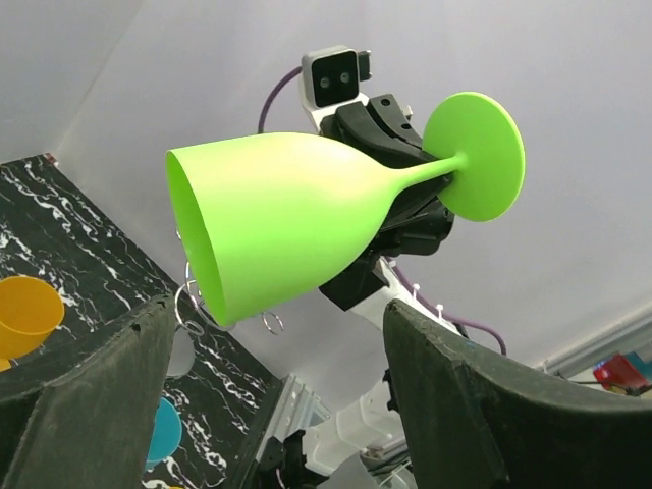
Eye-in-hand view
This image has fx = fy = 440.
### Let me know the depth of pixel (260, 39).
0.756 m

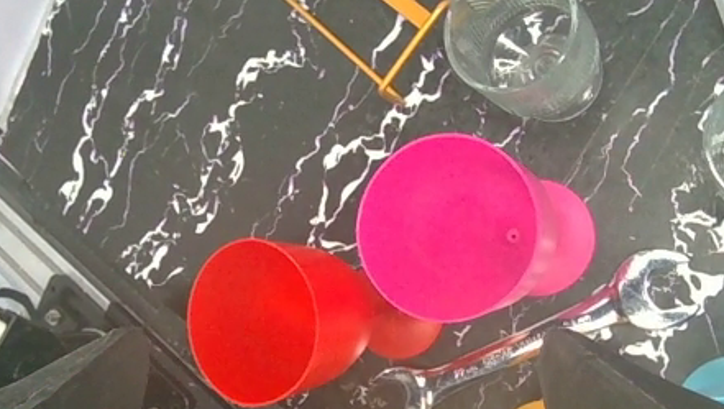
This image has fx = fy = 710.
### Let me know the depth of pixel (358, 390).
0.506 m

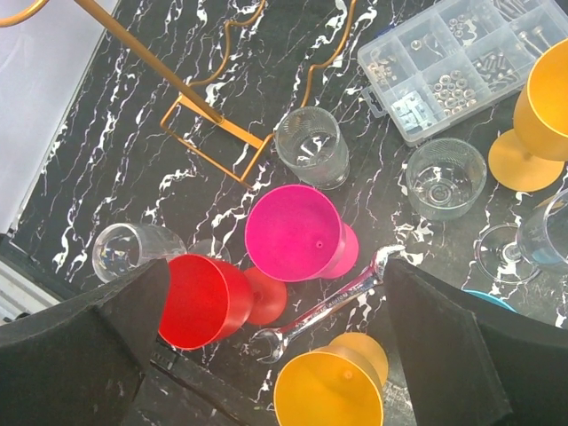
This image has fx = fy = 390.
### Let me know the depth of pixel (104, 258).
0.368 m

